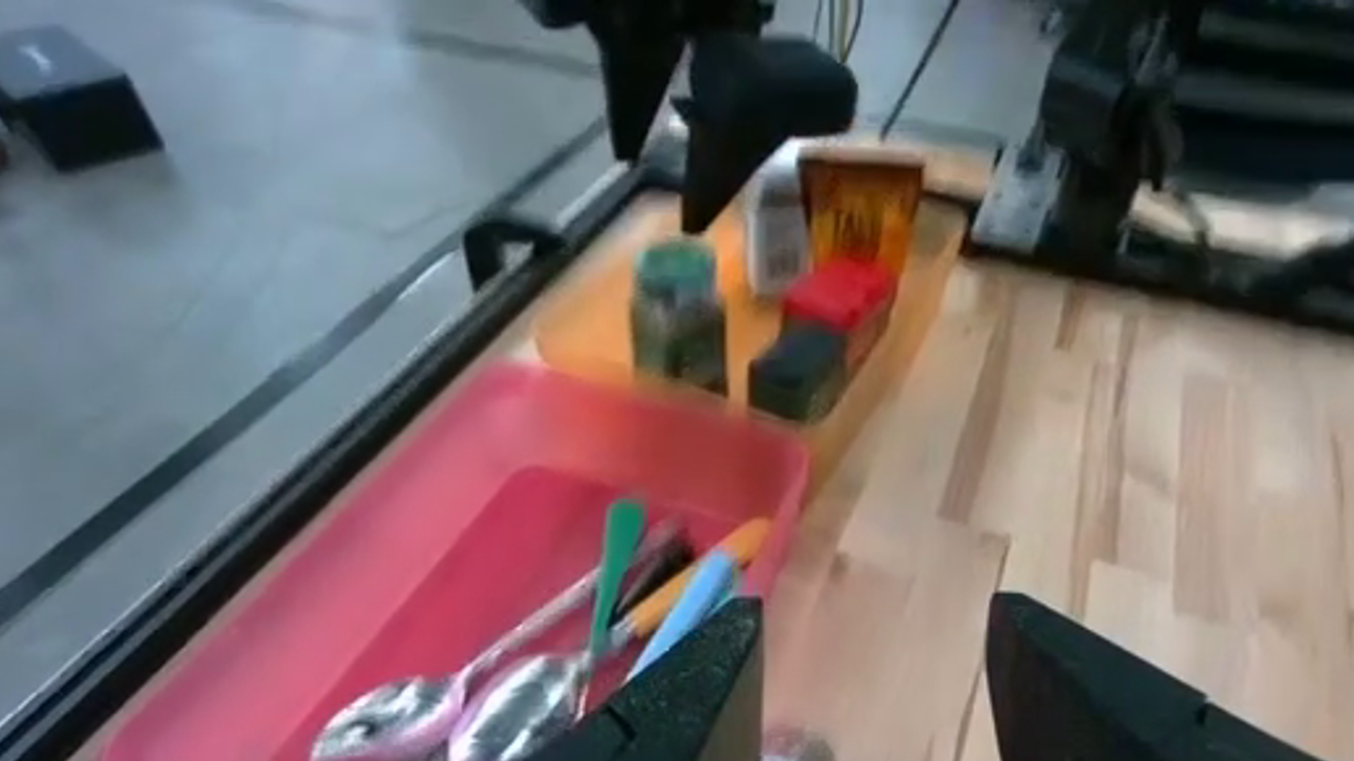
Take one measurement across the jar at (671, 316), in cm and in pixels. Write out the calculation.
Physical size ≈ 5.0 cm
Opposite edges: (631, 316), (722, 316)
Size in pixels = 722 - 631 = 91 px
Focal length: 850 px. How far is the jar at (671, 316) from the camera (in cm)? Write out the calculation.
Distance = focal length · physical size / size in pixels = 850 · 5.0 / 91 = 46.7 cm
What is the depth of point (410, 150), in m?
2.73
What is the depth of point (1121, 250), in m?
0.66
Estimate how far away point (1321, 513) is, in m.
0.49
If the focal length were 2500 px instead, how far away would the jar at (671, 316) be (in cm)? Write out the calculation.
Distance = focal length · physical size / size in pixels = 2500 · 5.0 / 91 = 137.4 cm
